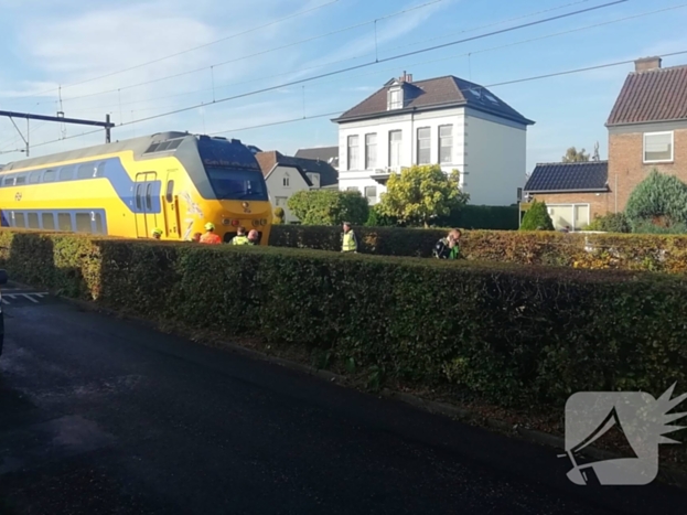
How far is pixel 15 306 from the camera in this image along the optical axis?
44.4ft

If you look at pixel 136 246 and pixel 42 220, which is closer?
pixel 136 246

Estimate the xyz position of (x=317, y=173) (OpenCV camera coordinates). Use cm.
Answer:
(-279, -885, 6392)

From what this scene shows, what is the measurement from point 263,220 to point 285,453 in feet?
42.3

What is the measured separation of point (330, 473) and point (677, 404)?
290 centimetres

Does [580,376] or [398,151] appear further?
[398,151]

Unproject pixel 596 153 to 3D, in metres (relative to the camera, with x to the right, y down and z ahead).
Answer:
(31.85, -13.07, 75.88)

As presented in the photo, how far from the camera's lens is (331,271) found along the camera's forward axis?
7.78 m

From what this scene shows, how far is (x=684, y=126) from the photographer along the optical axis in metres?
31.6

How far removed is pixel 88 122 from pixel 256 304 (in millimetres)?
24515

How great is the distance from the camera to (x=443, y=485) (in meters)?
4.76

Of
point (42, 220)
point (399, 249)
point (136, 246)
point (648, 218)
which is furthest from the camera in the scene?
point (648, 218)

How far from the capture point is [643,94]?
112 ft

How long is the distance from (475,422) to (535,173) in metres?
32.8

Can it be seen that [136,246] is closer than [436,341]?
No

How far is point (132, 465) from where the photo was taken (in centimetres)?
516

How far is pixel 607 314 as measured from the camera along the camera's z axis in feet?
17.1

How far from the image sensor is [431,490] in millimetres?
4694

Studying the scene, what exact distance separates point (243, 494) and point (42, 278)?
1367 cm

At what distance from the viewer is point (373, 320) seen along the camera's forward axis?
286 inches

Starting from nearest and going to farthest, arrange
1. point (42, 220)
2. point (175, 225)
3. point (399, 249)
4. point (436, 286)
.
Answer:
point (436, 286) → point (175, 225) → point (399, 249) → point (42, 220)

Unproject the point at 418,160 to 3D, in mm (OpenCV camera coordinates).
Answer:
(5017, -6491, 40404)

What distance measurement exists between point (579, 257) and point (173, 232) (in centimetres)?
1118
